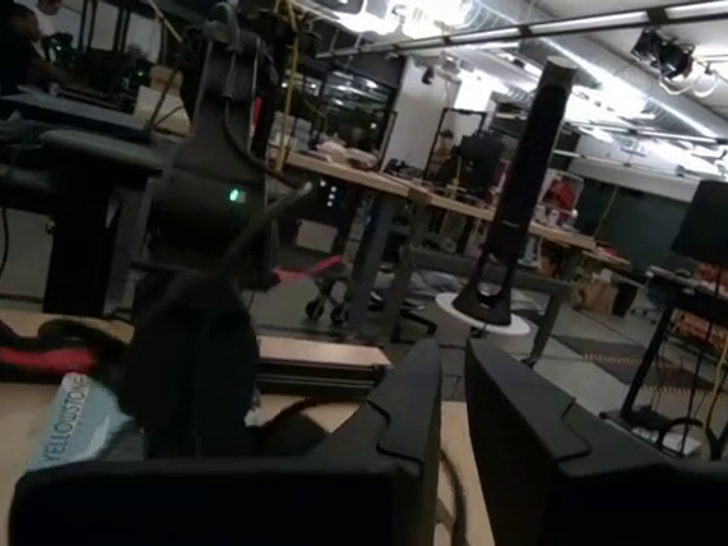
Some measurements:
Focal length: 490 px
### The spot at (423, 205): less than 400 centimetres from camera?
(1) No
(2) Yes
(2)

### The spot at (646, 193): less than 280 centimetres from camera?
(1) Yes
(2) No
(2)

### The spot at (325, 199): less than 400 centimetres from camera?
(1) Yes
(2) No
(1)

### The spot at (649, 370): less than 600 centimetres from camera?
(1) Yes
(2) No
(1)

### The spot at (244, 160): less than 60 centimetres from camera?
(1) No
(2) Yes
(2)

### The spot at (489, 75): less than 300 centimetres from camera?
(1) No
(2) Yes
(1)

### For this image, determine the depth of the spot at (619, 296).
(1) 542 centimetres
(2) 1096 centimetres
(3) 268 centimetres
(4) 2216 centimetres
(1)

